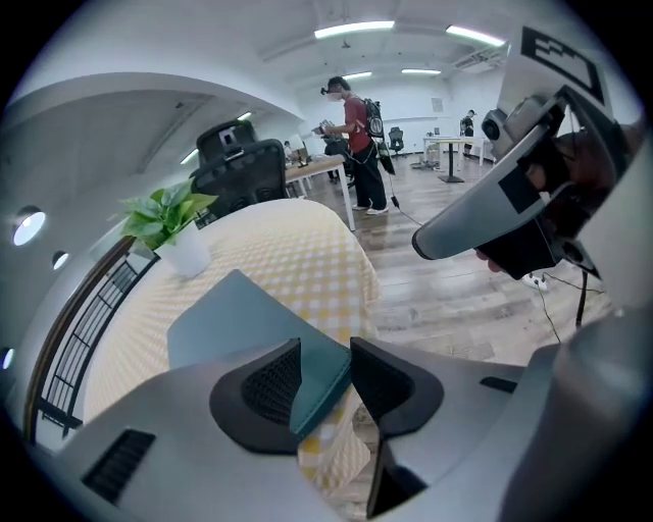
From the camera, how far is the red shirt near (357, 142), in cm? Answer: 136.8 cm
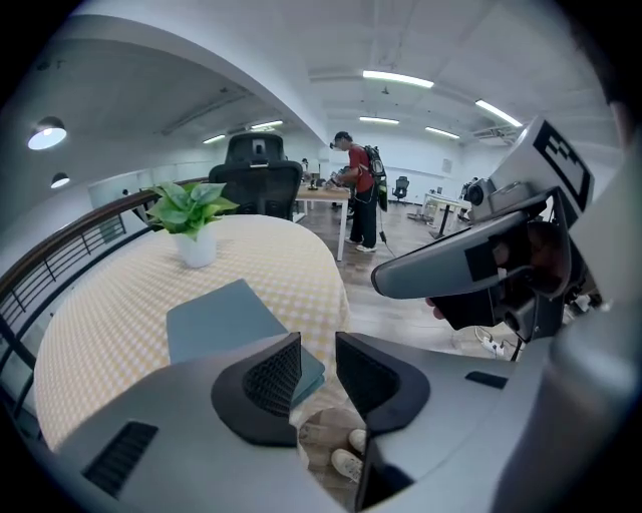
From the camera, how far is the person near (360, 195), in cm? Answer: 176.1 cm
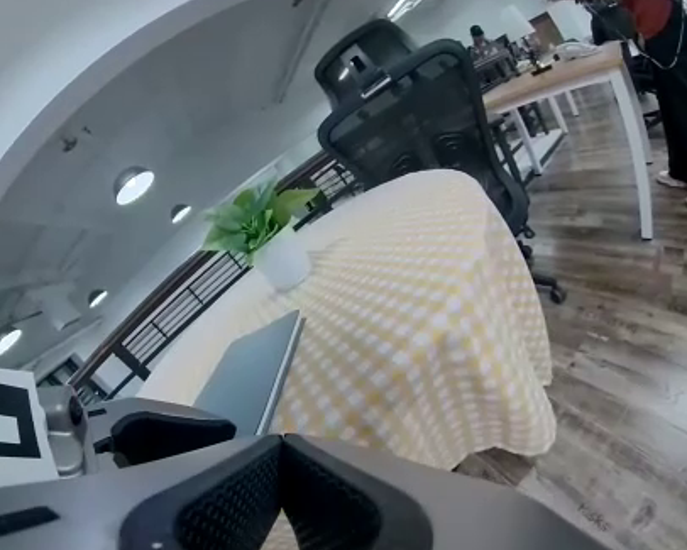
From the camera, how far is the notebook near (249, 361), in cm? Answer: 28.5 cm
